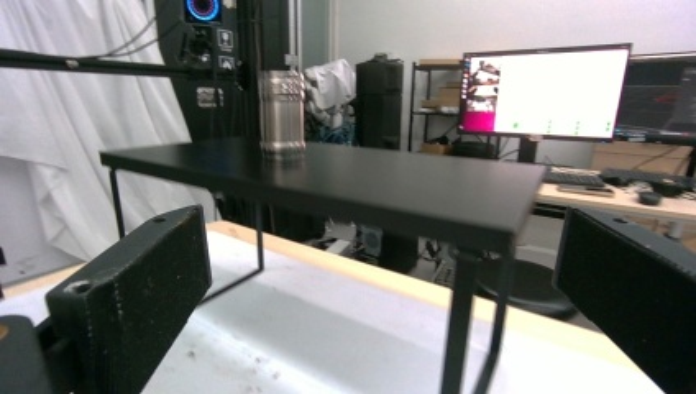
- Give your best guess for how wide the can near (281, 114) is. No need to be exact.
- 0.04 meters
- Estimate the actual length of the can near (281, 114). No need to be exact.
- 0.07 meters
